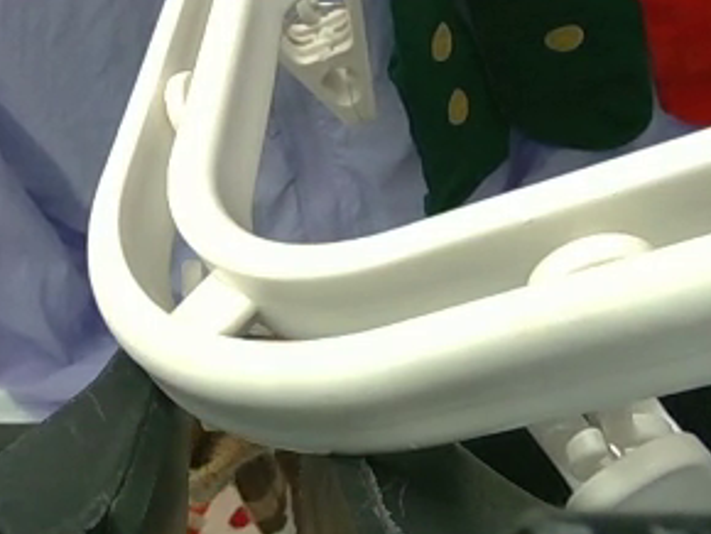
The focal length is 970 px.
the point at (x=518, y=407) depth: 89 mm.
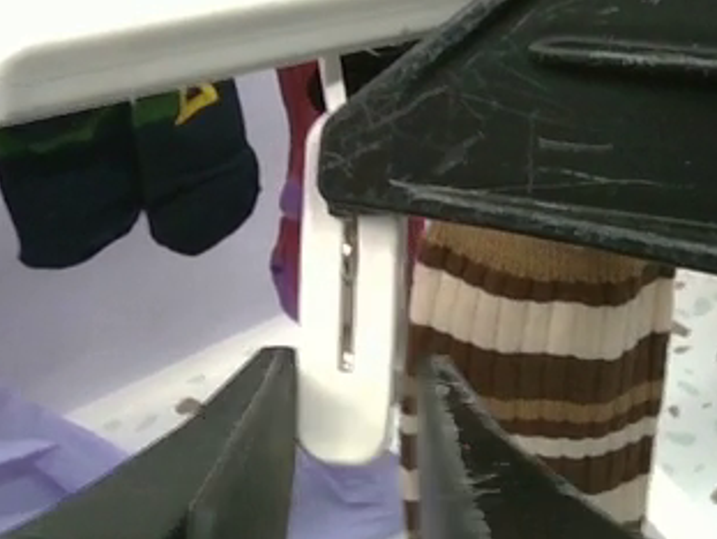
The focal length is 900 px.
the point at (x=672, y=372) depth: 629 mm.
